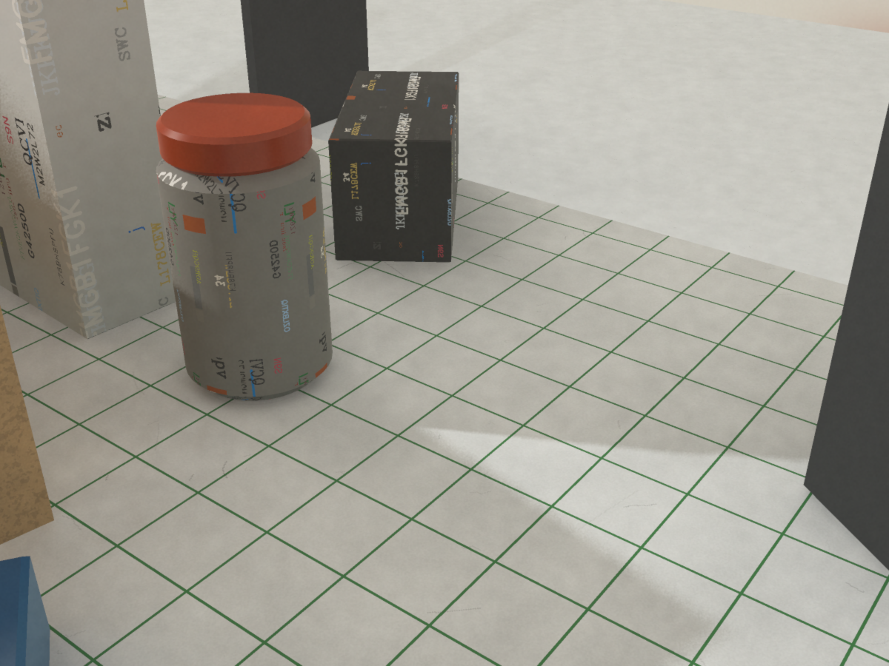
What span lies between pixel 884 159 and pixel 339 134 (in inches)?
11.07

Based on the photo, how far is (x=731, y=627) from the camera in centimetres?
31.6

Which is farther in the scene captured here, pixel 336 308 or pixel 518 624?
pixel 336 308

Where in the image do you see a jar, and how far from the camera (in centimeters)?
[246, 243], 38.3 centimeters

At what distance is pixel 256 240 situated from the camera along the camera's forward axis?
38.3cm

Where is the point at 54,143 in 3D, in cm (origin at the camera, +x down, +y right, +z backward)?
(-7.9, -16.3, -42.3)

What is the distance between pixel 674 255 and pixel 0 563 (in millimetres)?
373

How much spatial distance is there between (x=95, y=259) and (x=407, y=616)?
0.770 ft

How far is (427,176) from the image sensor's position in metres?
0.514

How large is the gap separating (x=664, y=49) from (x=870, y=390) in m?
3.828

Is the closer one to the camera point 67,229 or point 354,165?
point 67,229

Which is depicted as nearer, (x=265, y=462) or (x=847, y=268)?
(x=265, y=462)

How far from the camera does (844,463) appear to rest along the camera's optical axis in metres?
0.348

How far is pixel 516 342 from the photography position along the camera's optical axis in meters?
0.466

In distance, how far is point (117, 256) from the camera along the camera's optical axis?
46.5 cm

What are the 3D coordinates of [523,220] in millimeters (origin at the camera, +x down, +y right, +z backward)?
(-65, 46, -586)

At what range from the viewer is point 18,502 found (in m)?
0.347

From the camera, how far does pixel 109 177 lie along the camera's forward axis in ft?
1.470
